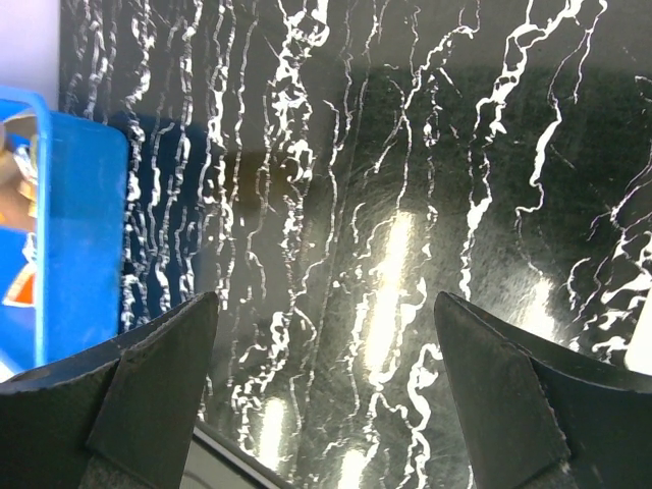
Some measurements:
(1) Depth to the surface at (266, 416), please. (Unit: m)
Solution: roughly 0.482 metres
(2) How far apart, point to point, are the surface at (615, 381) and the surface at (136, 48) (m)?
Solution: roughly 0.649 metres
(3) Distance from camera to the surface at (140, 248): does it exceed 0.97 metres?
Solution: no
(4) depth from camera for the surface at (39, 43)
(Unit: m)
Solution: roughly 0.685 metres
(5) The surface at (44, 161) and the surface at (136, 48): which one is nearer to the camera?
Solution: the surface at (44, 161)
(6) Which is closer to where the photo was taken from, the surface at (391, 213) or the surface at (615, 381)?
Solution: the surface at (615, 381)
